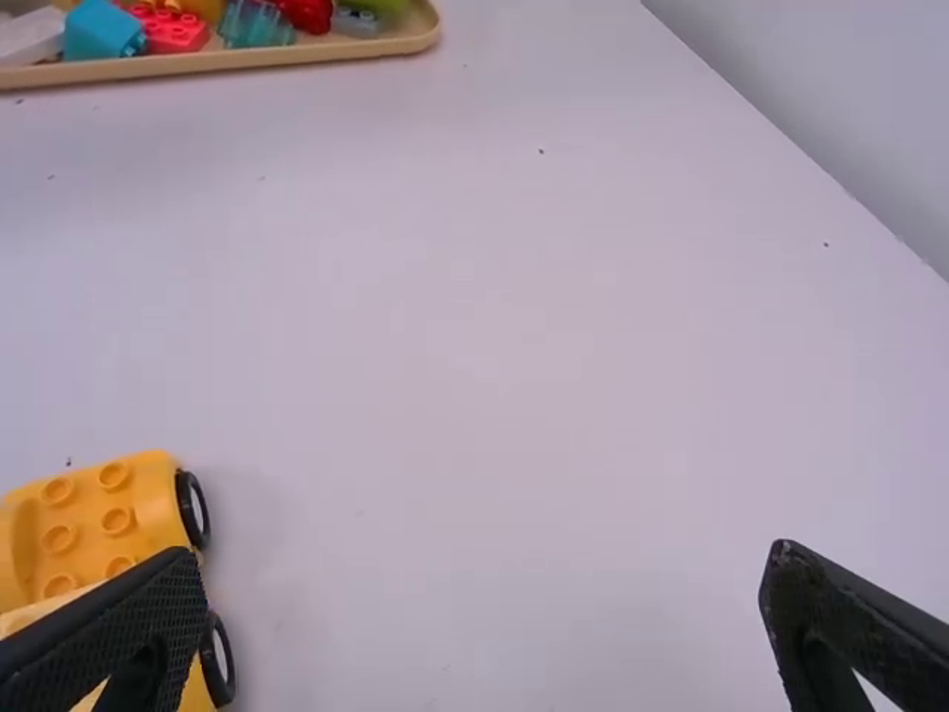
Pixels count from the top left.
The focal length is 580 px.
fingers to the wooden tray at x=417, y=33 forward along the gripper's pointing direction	402 millimetres
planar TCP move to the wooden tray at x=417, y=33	45 millimetres to the left; 104 millimetres up
